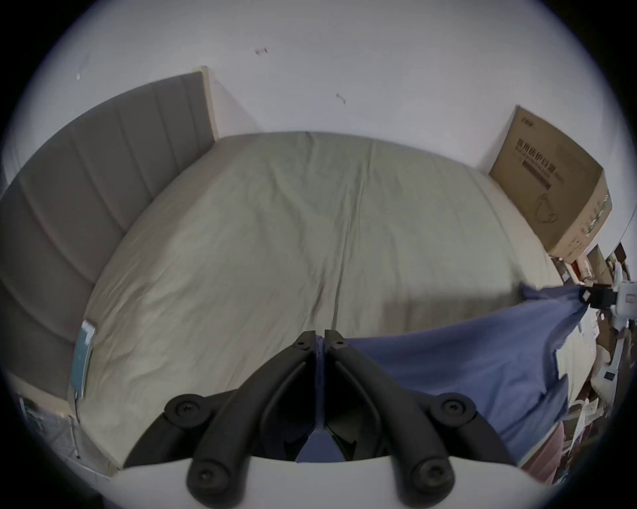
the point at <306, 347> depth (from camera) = 9 cm
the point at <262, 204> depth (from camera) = 38 cm
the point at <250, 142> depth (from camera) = 63 cm
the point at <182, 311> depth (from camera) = 23 cm
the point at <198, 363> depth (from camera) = 19 cm
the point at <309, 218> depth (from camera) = 36 cm
